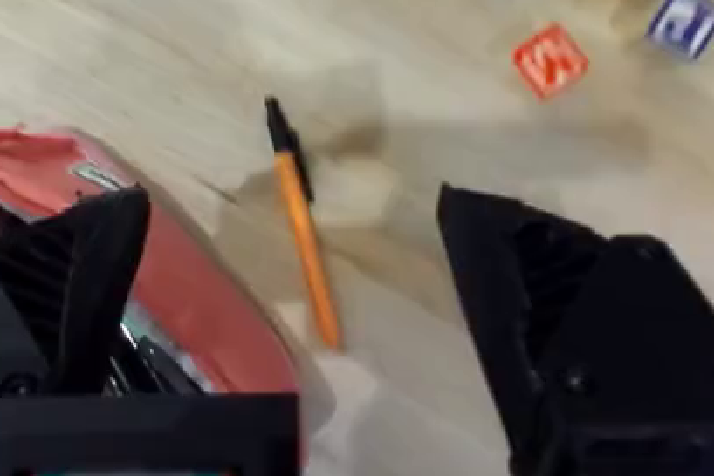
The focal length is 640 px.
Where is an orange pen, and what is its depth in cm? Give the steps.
Location: (302, 231)
Edge pixels: (275, 98), (328, 347)
Size in the image = √((328 - 275)² + (347 - 98)²) = 255 px
Physical size ≈ 14.2 cm
Depth = focal length · physical size / size in the image = 640 · 14.2 / 255 = 35.6 cm
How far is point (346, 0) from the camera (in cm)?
36.5
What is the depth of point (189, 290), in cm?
30.2
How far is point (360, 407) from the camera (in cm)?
35.6
